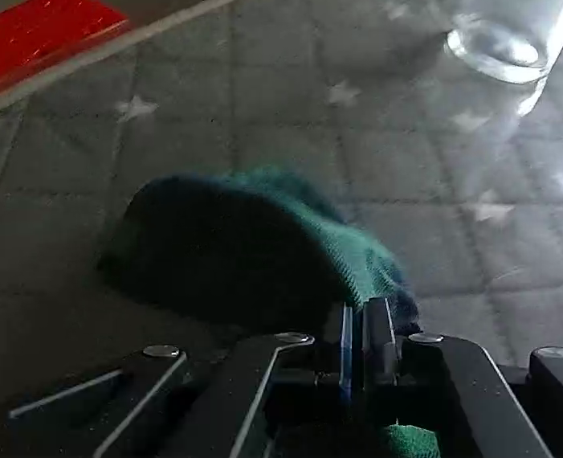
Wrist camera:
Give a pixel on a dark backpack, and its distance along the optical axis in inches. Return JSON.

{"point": null, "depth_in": null}

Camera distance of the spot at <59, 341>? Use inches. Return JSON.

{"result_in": 8.5}

